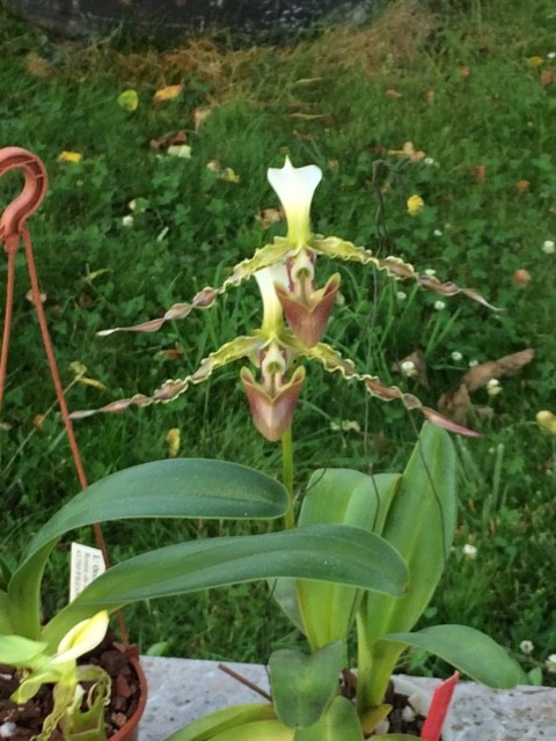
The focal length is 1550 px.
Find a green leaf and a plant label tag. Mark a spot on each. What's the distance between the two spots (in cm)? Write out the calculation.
Green leaf: at (238, 566), depth ≈ 64.8 cm
Plant label tag: at (83, 567), depth ≈ 75.6 cm
Difference across the image ≈ 7.9 cm
Depth difference = 75.6 - 64.8 = 10.8 cm
Straight-line distance = √(difference across the image² + depth difference²) = √(7.9² + 10.8²) = 13.4 cm
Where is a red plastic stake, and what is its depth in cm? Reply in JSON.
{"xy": [439, 709], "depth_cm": 68.2}
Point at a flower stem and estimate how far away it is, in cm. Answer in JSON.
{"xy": [287, 474], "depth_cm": 68.4}
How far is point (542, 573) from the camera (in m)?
0.980
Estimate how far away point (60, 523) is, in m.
0.680
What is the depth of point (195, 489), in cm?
68.4
